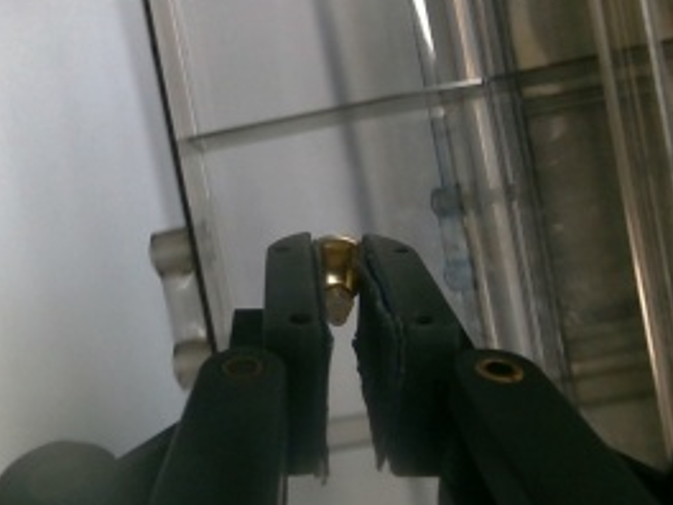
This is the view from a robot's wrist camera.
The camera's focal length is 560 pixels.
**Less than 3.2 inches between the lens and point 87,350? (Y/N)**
N

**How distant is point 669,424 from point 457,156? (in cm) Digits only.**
12

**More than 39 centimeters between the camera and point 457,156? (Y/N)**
N

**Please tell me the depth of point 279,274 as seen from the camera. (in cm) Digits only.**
9

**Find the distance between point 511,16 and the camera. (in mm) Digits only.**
201

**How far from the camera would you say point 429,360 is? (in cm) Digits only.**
8

